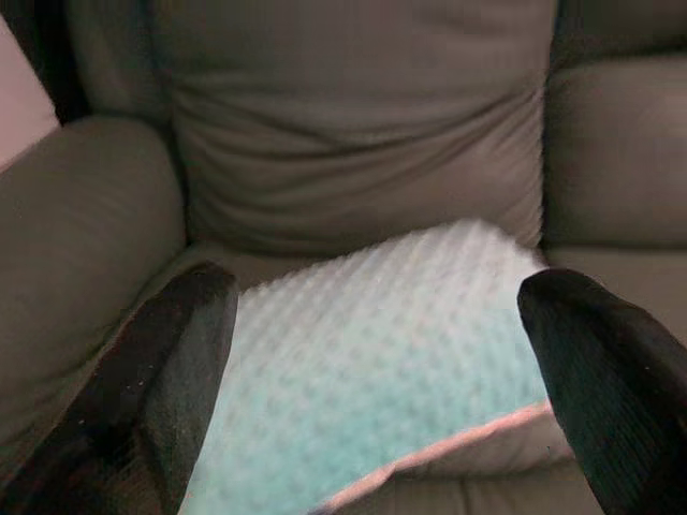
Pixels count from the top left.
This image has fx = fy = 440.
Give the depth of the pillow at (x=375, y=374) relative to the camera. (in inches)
Along the camera's viewing axis, the pillow at (x=375, y=374) is 12.8 in out.
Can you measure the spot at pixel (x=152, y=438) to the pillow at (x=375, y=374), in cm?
From the spot at pixel (x=152, y=438) to the pillow at (x=375, y=374) it is 27.6 cm.
